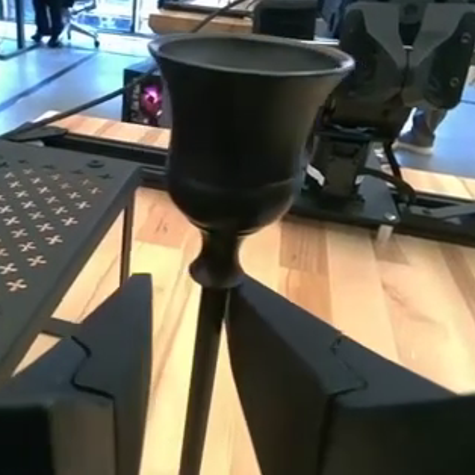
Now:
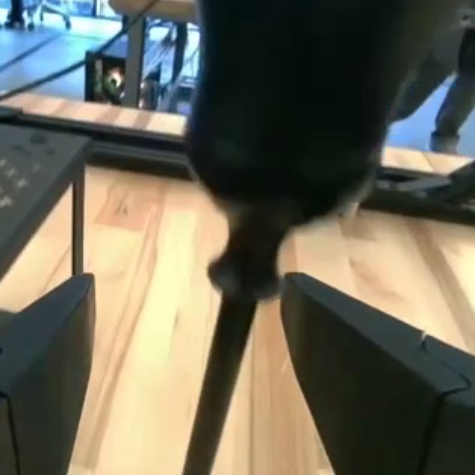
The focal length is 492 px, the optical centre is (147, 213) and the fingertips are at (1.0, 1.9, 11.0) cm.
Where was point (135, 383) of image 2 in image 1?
[174, 388]
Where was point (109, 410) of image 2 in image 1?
[154, 413]
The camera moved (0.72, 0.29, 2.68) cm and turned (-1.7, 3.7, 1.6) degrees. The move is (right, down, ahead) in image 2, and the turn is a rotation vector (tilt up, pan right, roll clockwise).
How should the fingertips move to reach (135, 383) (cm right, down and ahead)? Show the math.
Same point in image 1: (174, 388)
Lens distortion: small
With the camera's turn undone = (174, 388) rotated by (1.7, -3.7, -1.6) degrees = (147, 371)
Parallax in x = 147 - 135 = 12 px
Pixels from centre = 147 - 147 = 0 px
Depth = (focal length * move right - pixels from centre * move ahead) / parallax = (492 * 0.72 - 0 * 2.68) / 12 = (354.24 - 0) / 12 = 354.24 / 12 = 29.5 cm
Right of the camera = (x - centre x) * depth / focal length = (135 - 147) * 29.5 / 492 = -0.7 cm
Down from the camera = (y - centre y) * depth / focal length = (383 - 213) * 29.5 / 492 = 10.2 cm
Offset = (right, down, depth) - fingertips = (-0.7, 10.2, 29.5) - (1.0, 1.9, 11.0) = (-1.7, 8.3, 18.5) cm
Would the fingertips close on that exact spot? no
